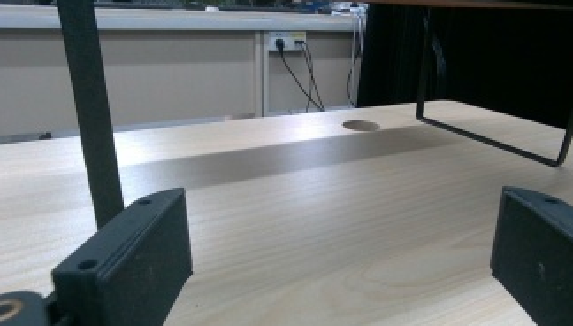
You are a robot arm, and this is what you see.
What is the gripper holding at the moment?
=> Nothing, it's empty
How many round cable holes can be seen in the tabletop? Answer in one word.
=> One
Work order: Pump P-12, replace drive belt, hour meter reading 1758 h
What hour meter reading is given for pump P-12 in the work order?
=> The hour meter reading for pump P-12 is 1758 h.
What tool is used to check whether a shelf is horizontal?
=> A spirit level
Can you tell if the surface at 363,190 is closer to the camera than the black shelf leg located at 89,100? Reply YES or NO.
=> NO.
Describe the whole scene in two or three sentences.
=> A pale wood-grain tabletop stretches out in front of two dark gripper jaws, with black metal supports standing on it and a shadow running across it. Behind it is a light-coloured panel with a power outlet and some dark cables plugged in.
